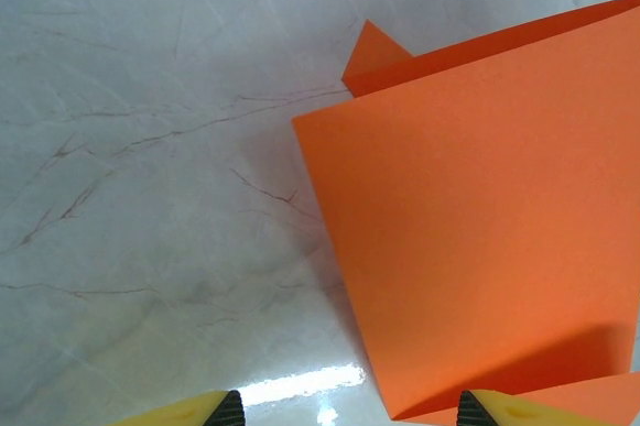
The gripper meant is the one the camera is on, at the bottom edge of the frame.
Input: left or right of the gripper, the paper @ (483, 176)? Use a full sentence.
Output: To grasp the paper @ (483, 176), the jaws have to slide right.
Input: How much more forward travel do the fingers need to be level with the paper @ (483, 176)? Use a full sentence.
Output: The gripper's remaining advance to be level with the paper @ (483, 176) is 0.034 m.
